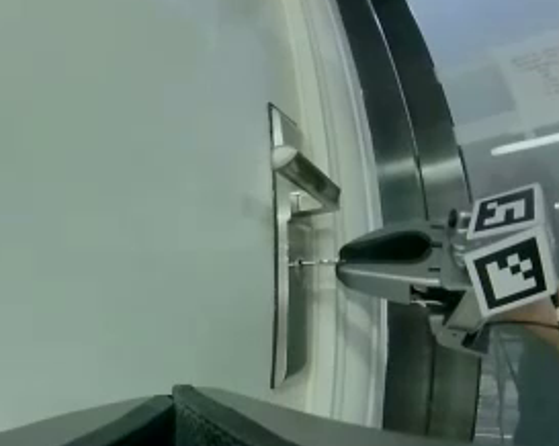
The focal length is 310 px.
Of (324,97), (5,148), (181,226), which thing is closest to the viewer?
(5,148)

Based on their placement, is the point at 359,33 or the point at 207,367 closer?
the point at 207,367

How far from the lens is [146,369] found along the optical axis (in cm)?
18.0

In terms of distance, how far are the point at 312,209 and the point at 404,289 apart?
134 millimetres

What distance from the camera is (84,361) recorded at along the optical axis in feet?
0.47

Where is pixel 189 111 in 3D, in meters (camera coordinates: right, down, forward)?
(-0.075, -0.102, 0.261)

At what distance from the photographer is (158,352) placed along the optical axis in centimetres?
19.1

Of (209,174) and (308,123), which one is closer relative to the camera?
(209,174)

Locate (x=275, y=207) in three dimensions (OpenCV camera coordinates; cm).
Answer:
(-0.4, -1.7, 35.8)

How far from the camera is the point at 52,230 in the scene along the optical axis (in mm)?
140

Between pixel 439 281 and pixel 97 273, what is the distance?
0.28m

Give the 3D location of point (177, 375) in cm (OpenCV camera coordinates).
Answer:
(-7.0, 11.3, 20.2)

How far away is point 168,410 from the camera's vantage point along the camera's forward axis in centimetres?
8.5

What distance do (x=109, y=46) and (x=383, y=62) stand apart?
2.571 feet

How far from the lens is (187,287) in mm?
225

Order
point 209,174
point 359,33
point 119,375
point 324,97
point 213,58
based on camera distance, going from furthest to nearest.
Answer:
point 359,33 → point 324,97 → point 213,58 → point 209,174 → point 119,375

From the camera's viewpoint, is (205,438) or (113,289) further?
(113,289)

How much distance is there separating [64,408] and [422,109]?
942 mm

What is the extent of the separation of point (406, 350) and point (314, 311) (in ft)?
1.12

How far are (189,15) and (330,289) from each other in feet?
1.18

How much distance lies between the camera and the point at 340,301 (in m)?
0.41

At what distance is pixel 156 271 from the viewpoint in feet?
0.66

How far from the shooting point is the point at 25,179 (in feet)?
0.43
